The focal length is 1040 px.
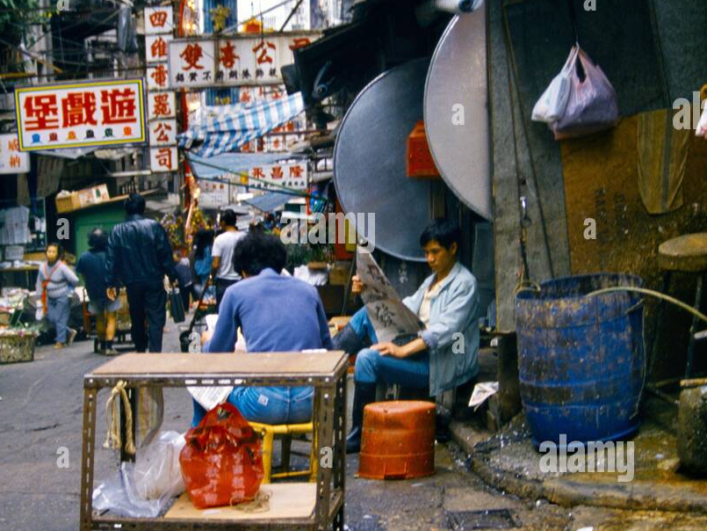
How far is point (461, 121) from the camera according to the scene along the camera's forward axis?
812 centimetres

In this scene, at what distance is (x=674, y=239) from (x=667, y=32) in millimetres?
1641

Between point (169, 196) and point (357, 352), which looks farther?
point (169, 196)

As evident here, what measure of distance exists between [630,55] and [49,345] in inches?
578

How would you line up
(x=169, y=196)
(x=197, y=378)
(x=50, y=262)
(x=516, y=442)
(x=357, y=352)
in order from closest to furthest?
(x=197, y=378) → (x=516, y=442) → (x=357, y=352) → (x=50, y=262) → (x=169, y=196)

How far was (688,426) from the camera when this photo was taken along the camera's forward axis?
5.93 meters

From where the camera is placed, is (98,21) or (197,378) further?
(98,21)

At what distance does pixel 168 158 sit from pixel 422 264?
12321 mm

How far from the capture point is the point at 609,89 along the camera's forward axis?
25.3 feet

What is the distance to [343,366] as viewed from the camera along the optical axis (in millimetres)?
5552

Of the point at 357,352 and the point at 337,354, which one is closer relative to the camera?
the point at 337,354

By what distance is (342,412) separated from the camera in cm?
582

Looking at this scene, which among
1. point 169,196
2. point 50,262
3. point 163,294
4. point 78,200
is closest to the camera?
point 163,294

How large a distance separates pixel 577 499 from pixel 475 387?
2.63 meters

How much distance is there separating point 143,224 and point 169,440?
318 inches

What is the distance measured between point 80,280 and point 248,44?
707cm

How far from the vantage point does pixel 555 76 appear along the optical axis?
7.92 meters

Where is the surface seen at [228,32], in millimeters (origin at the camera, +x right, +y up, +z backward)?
(-2216, 4138, -18458)

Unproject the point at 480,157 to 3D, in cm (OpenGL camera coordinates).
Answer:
(99, 84, -812)

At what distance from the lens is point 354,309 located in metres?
14.4

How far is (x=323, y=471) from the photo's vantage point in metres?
5.17

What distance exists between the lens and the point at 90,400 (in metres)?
5.22

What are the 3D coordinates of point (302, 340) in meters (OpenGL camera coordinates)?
(-0.32, -0.48, -6.62)
